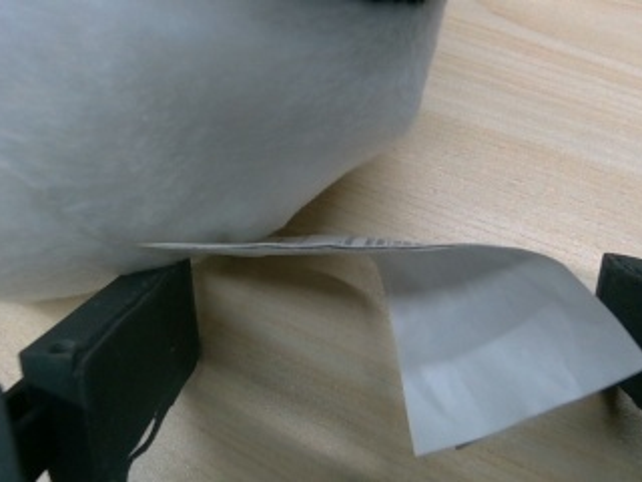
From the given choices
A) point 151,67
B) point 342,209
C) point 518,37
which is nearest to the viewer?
point 151,67

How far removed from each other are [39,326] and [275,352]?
5.7 centimetres

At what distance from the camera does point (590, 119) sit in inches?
4.98

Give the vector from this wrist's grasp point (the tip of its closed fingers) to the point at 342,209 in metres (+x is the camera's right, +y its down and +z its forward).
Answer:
(-0.011, -0.017, 0.007)

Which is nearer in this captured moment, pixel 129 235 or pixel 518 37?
pixel 129 235

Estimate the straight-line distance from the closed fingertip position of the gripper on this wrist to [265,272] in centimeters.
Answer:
3.1

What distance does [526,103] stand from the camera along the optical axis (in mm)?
131

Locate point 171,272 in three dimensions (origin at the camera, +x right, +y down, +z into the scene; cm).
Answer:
(-2.5, 0.5, 7.6)

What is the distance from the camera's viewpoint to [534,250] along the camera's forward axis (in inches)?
4.30

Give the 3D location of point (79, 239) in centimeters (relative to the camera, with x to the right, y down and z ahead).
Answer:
(-3.6, 0.0, 6.8)

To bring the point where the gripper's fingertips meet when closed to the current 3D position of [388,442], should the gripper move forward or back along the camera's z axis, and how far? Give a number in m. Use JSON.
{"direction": "back", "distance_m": 0.020}

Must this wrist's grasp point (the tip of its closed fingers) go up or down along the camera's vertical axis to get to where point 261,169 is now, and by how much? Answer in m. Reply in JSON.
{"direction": "up", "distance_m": 0.020}

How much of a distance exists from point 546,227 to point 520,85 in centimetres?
5.2

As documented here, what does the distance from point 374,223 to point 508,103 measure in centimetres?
6.1

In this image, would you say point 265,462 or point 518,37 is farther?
point 518,37

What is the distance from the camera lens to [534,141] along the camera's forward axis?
12.5 cm

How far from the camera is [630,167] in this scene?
4.64 inches

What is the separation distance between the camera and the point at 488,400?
0.082 meters

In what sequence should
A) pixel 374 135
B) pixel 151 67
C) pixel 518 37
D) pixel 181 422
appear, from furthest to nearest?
1. pixel 518 37
2. pixel 181 422
3. pixel 374 135
4. pixel 151 67

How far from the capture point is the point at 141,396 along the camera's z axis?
0.068 metres

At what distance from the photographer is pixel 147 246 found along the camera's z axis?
0.070m

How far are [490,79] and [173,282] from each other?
0.116m

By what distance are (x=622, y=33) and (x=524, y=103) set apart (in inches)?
1.98

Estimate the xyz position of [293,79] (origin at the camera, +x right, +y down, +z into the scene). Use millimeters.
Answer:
(-4, -23, 62)

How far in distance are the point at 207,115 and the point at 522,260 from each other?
72 mm

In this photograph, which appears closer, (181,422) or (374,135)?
(374,135)

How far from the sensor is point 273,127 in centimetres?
6.7
